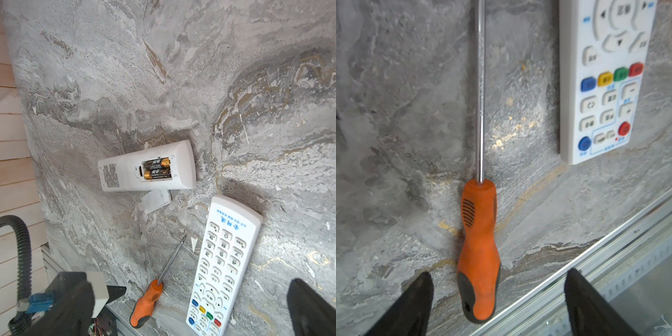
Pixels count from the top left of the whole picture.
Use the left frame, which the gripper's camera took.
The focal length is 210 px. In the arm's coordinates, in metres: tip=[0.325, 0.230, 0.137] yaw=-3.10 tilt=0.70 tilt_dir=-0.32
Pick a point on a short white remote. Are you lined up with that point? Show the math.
Short white remote: at (147, 172)
Going straight down, the gripper lands at: (269, 207)
Offset right in the picture ≈ -0.140 m
Offset up in the picture ≈ 0.016 m
Picture right, in the arm's axes = (cos(yaw), sin(yaw)) = (cos(-3.10), sin(-3.10)) = (-0.999, -0.042)
Picture up, in the arm's axes = (-sin(yaw), cos(yaw)) = (0.042, -0.999)
Move = offset right × picture right + offset up × picture up = -0.140 × (-0.999, -0.042) + 0.016 × (0.042, -0.999) = (0.141, -0.010) m
Target = tip + move = (0.325, 0.230) + (0.141, -0.010) = (0.466, 0.220) m
Length of the move = √(0.141² + (-0.010)²) = 0.141 m
Lined up (within 0.02 m)? 0.141 ≥ 0.02, so no
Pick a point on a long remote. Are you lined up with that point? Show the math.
Long remote: at (223, 274)
Going straight down, the gripper lands at: (269, 207)
Offset right in the picture ≈ -0.032 m
Offset up in the picture ≈ -0.069 m
Picture right, in the arm's axes = (cos(yaw), sin(yaw)) = (cos(-3.10), sin(-3.10)) = (-0.999, -0.042)
Picture up, in the arm's axes = (-sin(yaw), cos(yaw)) = (0.042, -0.999)
Move = offset right × picture right + offset up × picture up = -0.032 × (-0.999, -0.042) + (-0.069) × (0.042, -0.999) = (0.029, 0.070) m
Target = tip + move = (0.325, 0.230) + (0.029, 0.070) = (0.354, 0.300) m
Length of the move = √(0.029² + 0.070²) = 0.076 m
Lined up (within 0.02 m)? 0.076 ≥ 0.02, so no
